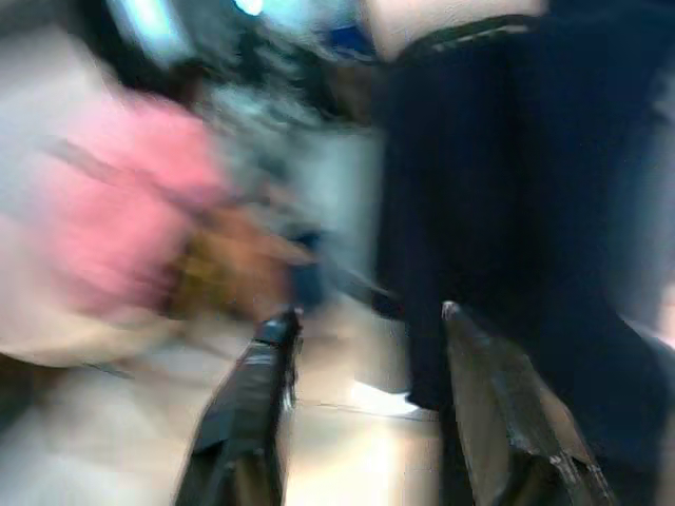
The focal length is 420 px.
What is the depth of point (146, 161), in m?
0.892
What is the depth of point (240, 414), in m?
0.069
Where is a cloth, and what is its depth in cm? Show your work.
Pixel: (132, 173)
Opposite edges: (66, 296), (176, 105)
Apparent size = sqrt((176 - 66)**2 + (296 - 105)**2) = 220 px
Real size ~ 47.3 cm
Depth = focal length * real size / apparent size = 420 * 47.3 / 220 = 90.3 cm
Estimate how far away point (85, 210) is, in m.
0.866
